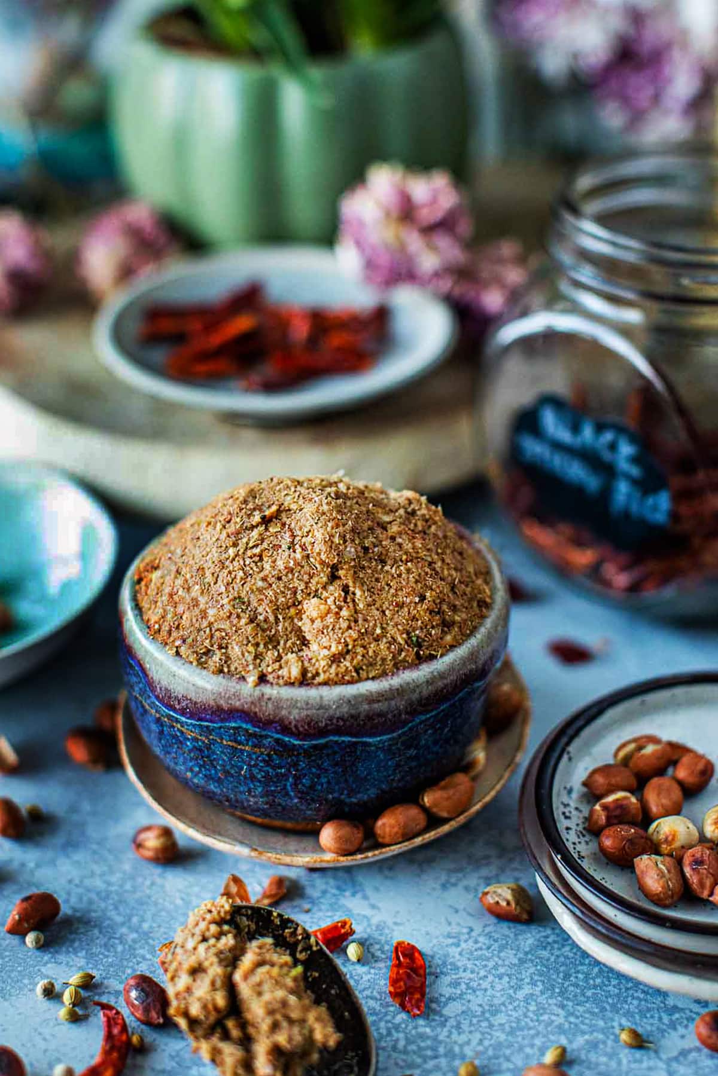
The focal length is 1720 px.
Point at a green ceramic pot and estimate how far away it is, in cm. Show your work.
Position in the image: (279, 133)
Endpoints: (118, 152), (466, 110)
Size in pixels = sqrt((466 - 118)**2 + (152 - 110)**2) = 351 px
True size ~ 15.1 cm
Depth = focal length * true size / size in pixels = 1720 * 15.1 / 351 = 74.0 cm
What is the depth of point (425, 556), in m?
0.51
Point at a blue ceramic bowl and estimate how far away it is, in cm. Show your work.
Position in the image: (310, 723)
Endpoints: (142, 730), (481, 720)
Size in pixels = sqrt((481 - 142)**2 + (730 - 720)**2) = 339 px
True size ~ 9.6 cm
Depth = focal length * true size / size in pixels = 1720 * 9.6 / 339 = 48.7 cm
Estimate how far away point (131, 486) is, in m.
0.66
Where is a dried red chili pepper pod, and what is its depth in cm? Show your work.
Position in the image: (408, 978)
Endpoints: (404, 941), (411, 1016)
Size in pixels = sqrt((411 - 404)**2 + (1016 - 941)**2) = 75 px
True size ~ 2.1 cm
Depth = focal length * true size / size in pixels = 1720 * 2.1 / 75 = 48.2 cm
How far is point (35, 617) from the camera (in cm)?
60.7
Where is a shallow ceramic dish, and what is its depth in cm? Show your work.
Position in the image: (288, 839)
Endpoints: (158, 810), (504, 785)
Size in pixels = sqrt((504 - 158)**2 + (810 - 785)**2) = 347 px
True size ~ 10.3 cm
Depth = focal length * true size / size in pixels = 1720 * 10.3 / 347 = 51.1 cm
